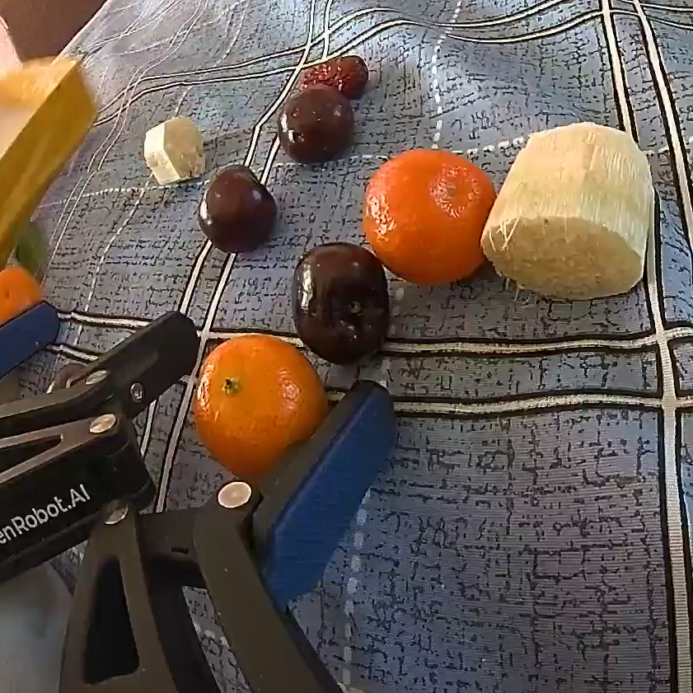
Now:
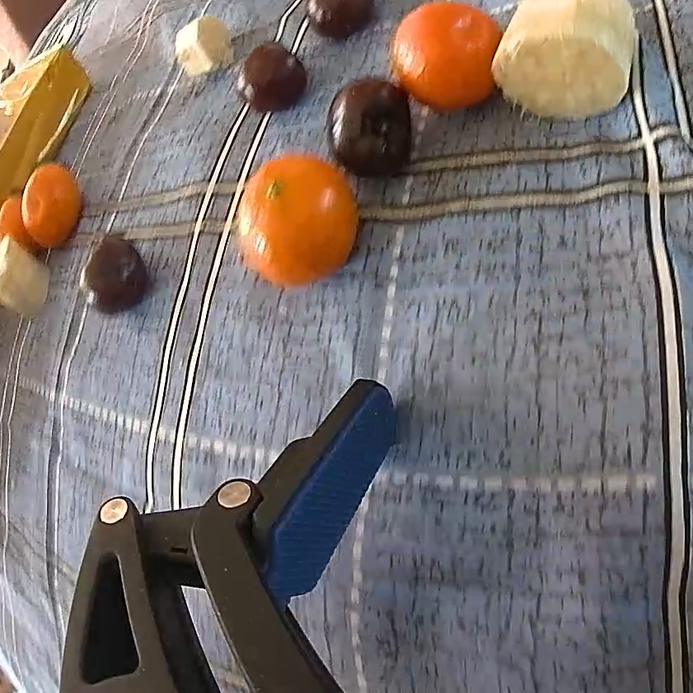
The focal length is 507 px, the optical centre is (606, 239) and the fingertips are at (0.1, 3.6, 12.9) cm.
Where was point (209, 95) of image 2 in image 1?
[178, 208]
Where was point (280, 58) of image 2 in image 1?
[246, 190]
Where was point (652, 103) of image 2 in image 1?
[669, 292]
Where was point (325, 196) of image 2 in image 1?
[287, 398]
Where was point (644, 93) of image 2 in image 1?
[661, 280]
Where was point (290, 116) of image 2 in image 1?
[257, 257]
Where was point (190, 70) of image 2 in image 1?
[159, 177]
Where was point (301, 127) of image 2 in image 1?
[268, 273]
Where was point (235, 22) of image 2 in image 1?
[209, 123]
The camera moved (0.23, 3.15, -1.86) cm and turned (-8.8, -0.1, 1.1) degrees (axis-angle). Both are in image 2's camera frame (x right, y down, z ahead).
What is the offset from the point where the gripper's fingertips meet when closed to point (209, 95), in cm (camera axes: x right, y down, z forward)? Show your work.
In image 1: (178, 208)
Lens distortion: too large to triangulate
Depth ~ 16.8 cm
Right of the camera ~ -17.7 cm
Down from the camera ~ -6.5 cm
Offset = (right, down, depth) - fingertips = (-17.7, -6.5, 16.8) - (0.1, 3.6, 12.9) = (-17.8, -10.1, 3.9) cm
If I closed now, would that point be between the fingertips? no
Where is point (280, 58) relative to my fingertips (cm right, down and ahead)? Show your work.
In image 1: (246, 190)
Lens distortion: too large to triangulate
Depth ~ 14.5 cm
Right of the camera ~ -11.6 cm
Down from the camera ~ -6.5 cm
Offset = (right, down, depth) - fingertips = (-11.6, -6.5, 14.5) - (0.1, 3.6, 12.9) = (-11.7, -10.1, 1.6) cm
If I closed now, would that point be between the fingertips? no
